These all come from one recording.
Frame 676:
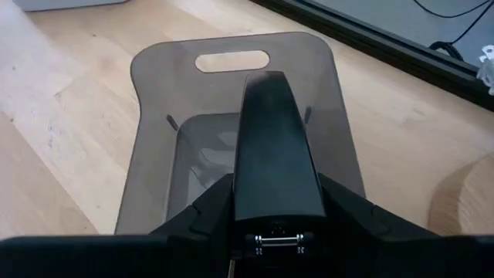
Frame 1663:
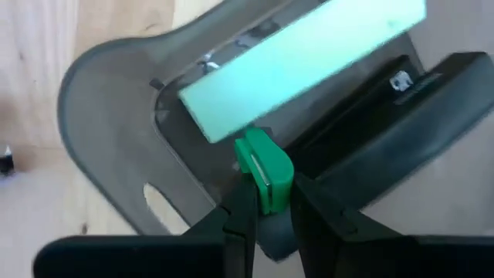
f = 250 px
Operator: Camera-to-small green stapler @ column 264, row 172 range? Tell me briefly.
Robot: 9.8 centimetres.
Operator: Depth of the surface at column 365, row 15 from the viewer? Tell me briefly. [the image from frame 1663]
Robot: I'd say 10.7 centimetres.
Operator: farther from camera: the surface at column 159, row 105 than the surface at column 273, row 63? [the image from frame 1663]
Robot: Yes.
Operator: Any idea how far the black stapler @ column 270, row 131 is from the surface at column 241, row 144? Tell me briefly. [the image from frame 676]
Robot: Approximately 1.4 centimetres.
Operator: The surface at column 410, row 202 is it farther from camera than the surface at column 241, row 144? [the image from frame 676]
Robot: Yes.
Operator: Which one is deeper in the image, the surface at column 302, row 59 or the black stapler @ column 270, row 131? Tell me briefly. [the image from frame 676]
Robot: My answer is the surface at column 302, row 59.
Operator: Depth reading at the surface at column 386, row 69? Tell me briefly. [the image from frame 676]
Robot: Looks like 25.3 centimetres.
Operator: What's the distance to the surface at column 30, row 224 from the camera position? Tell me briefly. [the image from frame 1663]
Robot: Its depth is about 13.8 centimetres.
